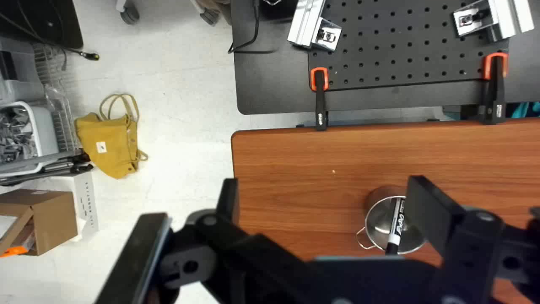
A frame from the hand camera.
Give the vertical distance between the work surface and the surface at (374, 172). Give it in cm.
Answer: 0.0
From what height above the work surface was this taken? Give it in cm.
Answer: 57.7
